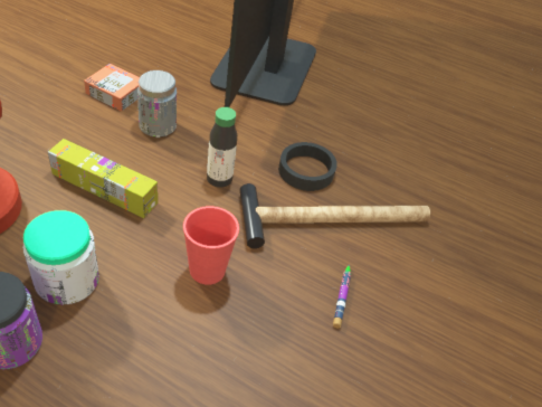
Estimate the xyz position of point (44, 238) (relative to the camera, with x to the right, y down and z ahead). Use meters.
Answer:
(-0.280, 0.043, 0.679)

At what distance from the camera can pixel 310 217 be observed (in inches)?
34.56

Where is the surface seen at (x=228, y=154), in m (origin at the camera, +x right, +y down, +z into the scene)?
(-0.066, -0.074, 0.879)

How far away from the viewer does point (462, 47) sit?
1.318 m

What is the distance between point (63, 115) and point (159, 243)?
34.4cm

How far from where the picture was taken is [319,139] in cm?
104.1

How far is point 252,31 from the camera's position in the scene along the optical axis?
946 mm

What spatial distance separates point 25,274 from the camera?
754 millimetres

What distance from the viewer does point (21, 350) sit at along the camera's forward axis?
63.8 cm

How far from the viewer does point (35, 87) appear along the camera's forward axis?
104.3 cm

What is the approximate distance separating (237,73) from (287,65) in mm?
270

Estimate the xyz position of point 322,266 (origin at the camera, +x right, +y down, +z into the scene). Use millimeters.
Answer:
(74, 92, 839)

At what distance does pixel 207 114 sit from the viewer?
3.447 ft

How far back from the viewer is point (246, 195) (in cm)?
88.5
